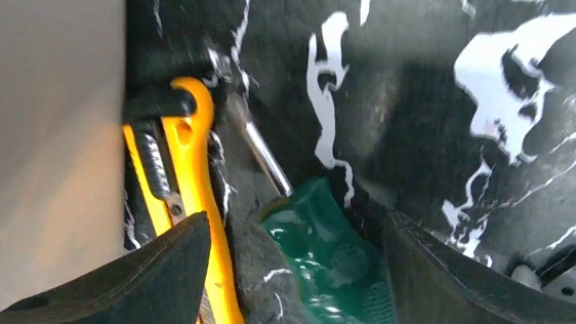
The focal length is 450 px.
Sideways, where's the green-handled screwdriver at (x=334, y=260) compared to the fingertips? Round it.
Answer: 0.02 m right, approximately.
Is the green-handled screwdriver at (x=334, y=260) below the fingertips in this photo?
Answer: Yes.
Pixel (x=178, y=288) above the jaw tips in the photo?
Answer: No.
